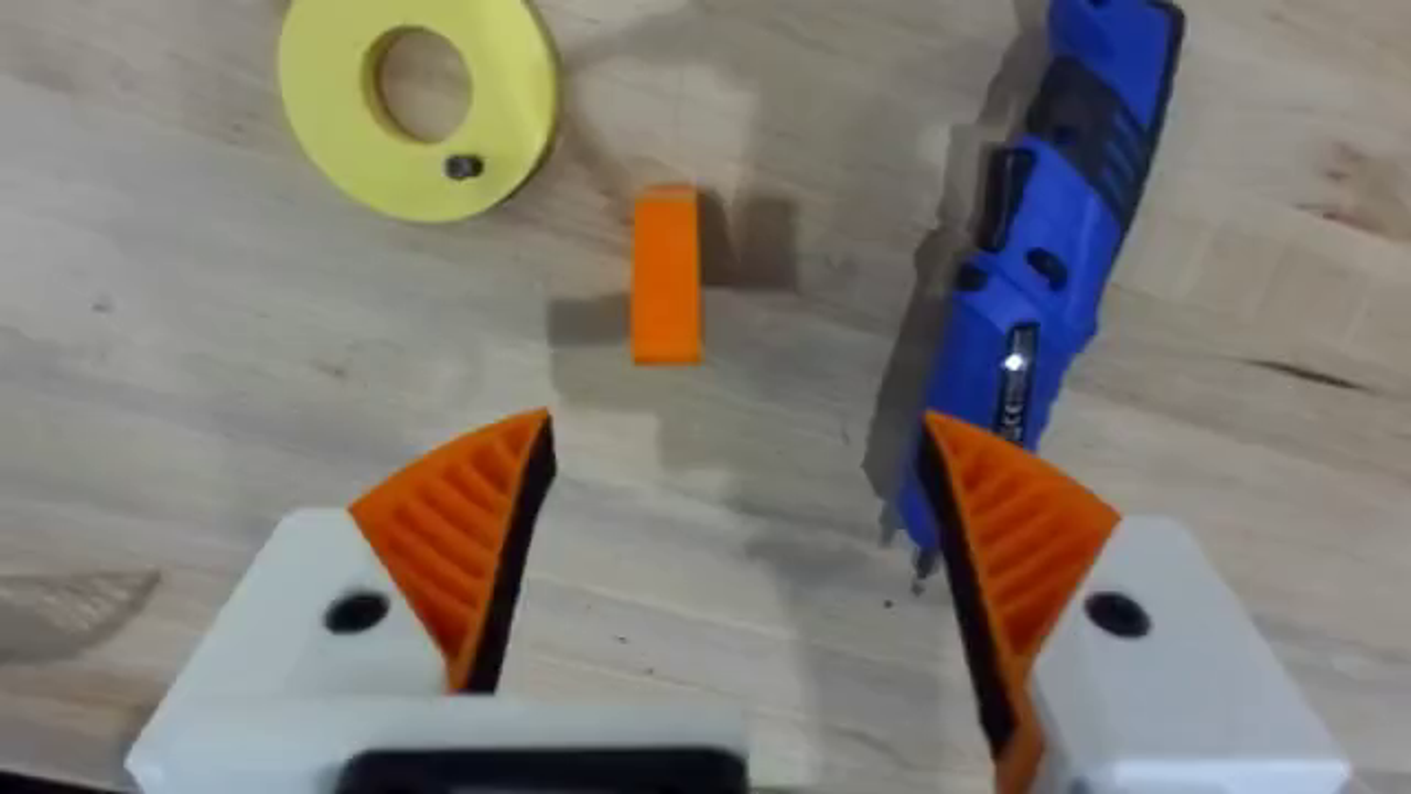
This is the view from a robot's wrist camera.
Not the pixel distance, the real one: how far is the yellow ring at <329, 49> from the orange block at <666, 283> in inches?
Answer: 5.5
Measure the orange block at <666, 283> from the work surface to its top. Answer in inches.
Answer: 3.5
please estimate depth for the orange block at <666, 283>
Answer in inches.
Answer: 9.2
